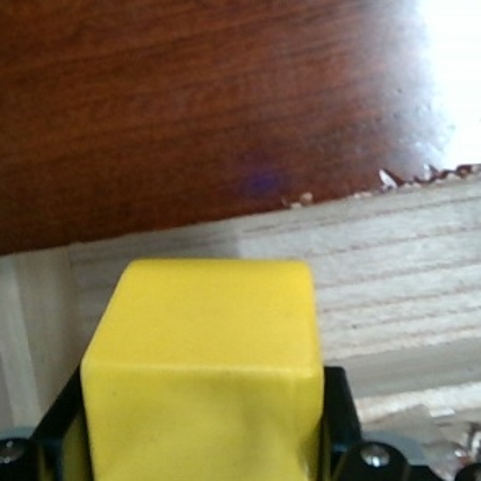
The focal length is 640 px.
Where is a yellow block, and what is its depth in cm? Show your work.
Position in the image: (203, 373)
Edge pixels: (85, 404), (321, 404)
Size in pixels = 321 - 85 = 236 px
Actual size ≈ 4.9 cm
Depth = focal length × actual size / size in pixels = 640 × 4.9 / 236 = 13.3 cm
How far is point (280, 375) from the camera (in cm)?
12.8
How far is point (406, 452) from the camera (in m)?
0.121
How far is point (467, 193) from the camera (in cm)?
24.7
